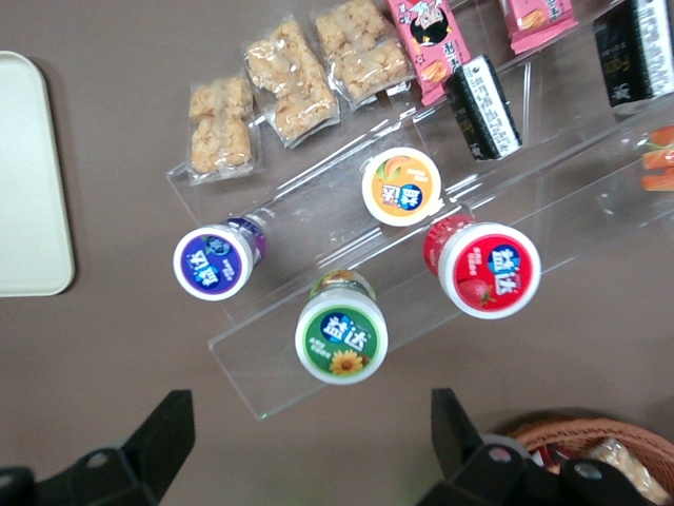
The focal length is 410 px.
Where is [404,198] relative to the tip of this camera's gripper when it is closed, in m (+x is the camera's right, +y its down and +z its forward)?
(0.054, -0.092, 0.129)

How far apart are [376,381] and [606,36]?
403 mm

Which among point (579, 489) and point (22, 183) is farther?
point (22, 183)

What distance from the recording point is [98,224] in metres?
0.46

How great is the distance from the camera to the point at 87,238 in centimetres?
46.7

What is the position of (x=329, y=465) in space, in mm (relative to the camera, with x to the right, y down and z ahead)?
(-16, 268, 512)

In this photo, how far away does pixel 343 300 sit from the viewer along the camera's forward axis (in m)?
0.23

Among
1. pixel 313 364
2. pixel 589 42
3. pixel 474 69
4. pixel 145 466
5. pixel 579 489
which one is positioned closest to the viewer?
pixel 579 489

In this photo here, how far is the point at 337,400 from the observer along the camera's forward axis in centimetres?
49.5

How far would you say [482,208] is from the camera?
0.45m

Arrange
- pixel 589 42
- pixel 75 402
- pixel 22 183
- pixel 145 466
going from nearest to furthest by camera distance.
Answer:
pixel 145 466 → pixel 589 42 → pixel 22 183 → pixel 75 402

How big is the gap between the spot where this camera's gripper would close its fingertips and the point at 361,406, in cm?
36.7

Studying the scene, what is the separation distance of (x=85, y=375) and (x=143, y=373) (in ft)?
0.24

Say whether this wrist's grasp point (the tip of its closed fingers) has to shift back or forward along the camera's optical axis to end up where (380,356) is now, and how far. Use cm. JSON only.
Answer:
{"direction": "forward", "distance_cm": 8.4}

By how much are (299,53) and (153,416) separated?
14.32 inches

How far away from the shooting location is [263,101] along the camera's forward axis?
0.41m

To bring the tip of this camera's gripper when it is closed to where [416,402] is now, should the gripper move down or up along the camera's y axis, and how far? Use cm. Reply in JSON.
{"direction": "down", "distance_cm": 12.7}

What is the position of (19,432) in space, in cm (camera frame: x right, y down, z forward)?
(-41.0, 22.8, 51.3)

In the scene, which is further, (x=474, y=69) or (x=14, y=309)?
(x=14, y=309)

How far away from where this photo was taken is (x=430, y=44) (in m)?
0.36

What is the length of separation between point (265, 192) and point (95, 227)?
20.4cm

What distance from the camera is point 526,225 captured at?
0.45 meters

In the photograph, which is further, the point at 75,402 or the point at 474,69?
the point at 75,402

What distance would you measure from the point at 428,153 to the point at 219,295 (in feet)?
0.88

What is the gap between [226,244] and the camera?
29.0 centimetres

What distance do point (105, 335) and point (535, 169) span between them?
1.748 feet

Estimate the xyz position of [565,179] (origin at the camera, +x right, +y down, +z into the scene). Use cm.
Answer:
(24.4, -8.1, 44.0)
